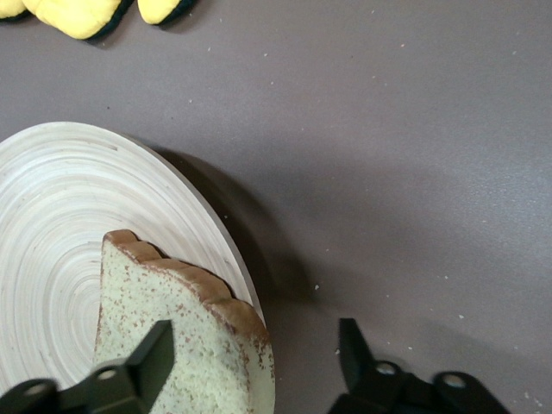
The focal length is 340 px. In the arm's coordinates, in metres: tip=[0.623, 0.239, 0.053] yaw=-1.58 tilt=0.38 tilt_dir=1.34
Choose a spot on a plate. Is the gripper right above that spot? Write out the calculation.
Plate: at (79, 181)
Where the gripper would land: (266, 319)
Error right in the image ≈ -0.146 m
Error up in the image ≈ 0.079 m
Image right, in the arm's axes = (cos(yaw), sin(yaw)) = (cos(-1.58), sin(-1.58)) = (-0.009, -1.000)
Image up, in the arm's axes = (-sin(yaw), cos(yaw)) = (1.000, -0.009)
Move = error right * image right + error up * image up = -0.146 * (-0.009, -1.000) + 0.079 * (1.000, -0.009) = (0.080, 0.145) m
New position = tip + move = (0.623, 0.239) + (0.080, 0.145) = (0.703, 0.384) m
Length of the move = sqrt(0.080^2 + 0.145^2) = 0.166 m
Lined up (within 0.02 m)? 0.166 >= 0.02, so no
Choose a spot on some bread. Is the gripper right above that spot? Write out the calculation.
Bread: at (222, 370)
Where the gripper would land: (266, 319)
Error right in the image ≈ -0.020 m
Error up in the image ≈ -0.024 m
Image right, in the arm's axes = (cos(yaw), sin(yaw)) = (cos(-1.58), sin(-1.58)) = (-0.009, -1.000)
Image up, in the arm's axes = (-sin(yaw), cos(yaw)) = (1.000, -0.009)
Move = error right * image right + error up * image up = -0.020 * (-0.009, -1.000) + (-0.024) * (1.000, -0.009) = (-0.024, 0.020) m
New position = tip + move = (0.623, 0.239) + (-0.024, 0.020) = (0.599, 0.259) m
Length of the move = sqrt((-0.024)^2 + 0.020^2) = 0.031 m
Lined up (within 0.02 m)? 0.031 >= 0.02, so no
